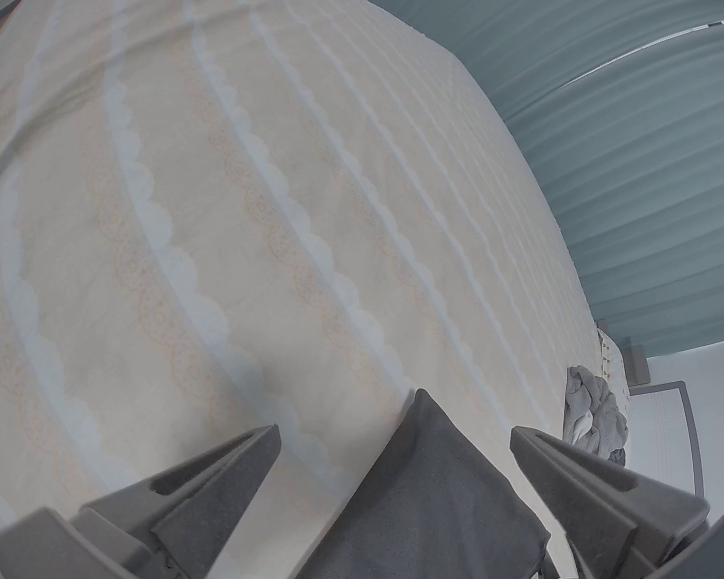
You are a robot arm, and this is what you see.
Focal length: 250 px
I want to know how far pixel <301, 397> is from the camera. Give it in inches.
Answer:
5.0
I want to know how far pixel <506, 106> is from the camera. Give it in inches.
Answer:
41.9
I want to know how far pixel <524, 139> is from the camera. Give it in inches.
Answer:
42.9
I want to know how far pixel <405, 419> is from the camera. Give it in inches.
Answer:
6.2
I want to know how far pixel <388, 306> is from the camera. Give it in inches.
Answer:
7.2
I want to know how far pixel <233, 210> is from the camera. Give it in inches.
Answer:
5.4
